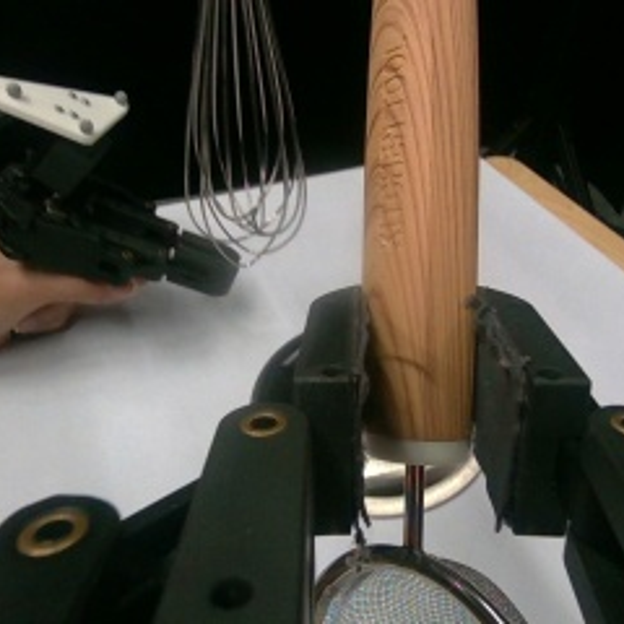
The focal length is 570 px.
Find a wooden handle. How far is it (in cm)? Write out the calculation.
Location: (419, 118)
Edge pixels: (365, 232), (477, 232)
Size in the image = 477 − 365 = 112 px
True size ≈ 2.1 cm
Distance from the camera = focal length × true size ÷ size in the image = 570 × 2.1 ÷ 112 = 10.7 cm
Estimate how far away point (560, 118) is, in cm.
144.6
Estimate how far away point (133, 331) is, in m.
0.382
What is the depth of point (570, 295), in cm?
43.3
